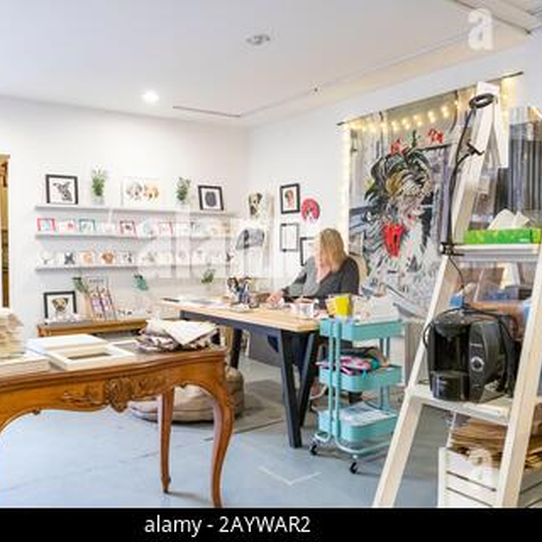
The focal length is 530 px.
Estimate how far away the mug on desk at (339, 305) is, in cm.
295.3
